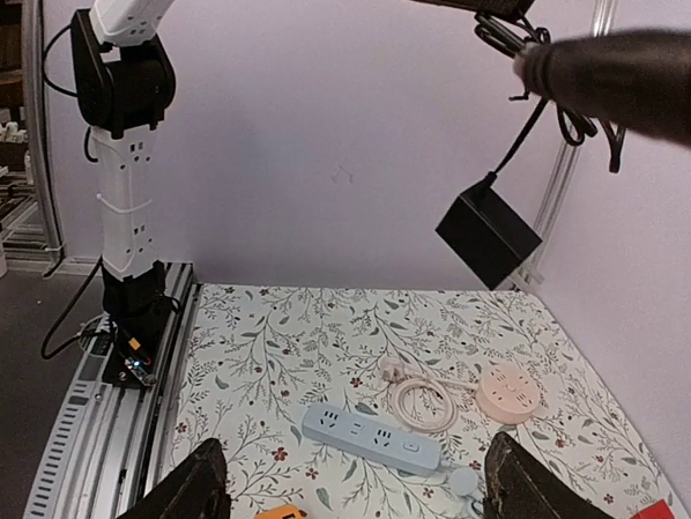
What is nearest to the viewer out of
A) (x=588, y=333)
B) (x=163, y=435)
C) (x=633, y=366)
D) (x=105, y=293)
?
(x=163, y=435)

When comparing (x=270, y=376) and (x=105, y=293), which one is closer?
(x=105, y=293)

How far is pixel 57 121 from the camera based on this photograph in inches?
21.55

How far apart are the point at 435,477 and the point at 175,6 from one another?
776 mm

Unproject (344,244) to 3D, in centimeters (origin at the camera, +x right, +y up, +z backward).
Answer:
(-0.1, 2.9, -76.9)

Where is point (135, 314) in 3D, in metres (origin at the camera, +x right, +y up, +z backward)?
(-0.293, -0.078, -0.495)

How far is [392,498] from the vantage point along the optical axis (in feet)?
1.308

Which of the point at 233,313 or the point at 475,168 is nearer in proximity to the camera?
the point at 233,313

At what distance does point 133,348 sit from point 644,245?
809 millimetres

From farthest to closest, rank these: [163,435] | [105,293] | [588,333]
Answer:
[588,333]
[105,293]
[163,435]

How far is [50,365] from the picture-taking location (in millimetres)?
459

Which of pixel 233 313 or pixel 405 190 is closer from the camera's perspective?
pixel 233 313

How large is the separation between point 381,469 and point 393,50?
61.9 centimetres

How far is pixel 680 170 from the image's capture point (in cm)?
45.1

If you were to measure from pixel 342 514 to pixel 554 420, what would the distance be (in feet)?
1.168

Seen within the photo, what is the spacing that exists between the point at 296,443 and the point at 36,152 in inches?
26.11

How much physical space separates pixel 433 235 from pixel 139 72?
24.22 inches

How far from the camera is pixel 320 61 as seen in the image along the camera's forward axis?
0.584 meters

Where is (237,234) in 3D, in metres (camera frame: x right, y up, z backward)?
(-0.204, 0.048, -0.727)

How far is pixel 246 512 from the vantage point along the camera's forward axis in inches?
14.12

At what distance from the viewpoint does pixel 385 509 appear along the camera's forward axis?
1.264 ft

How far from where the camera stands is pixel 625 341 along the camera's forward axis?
0.558 metres

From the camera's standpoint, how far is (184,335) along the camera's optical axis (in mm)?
577
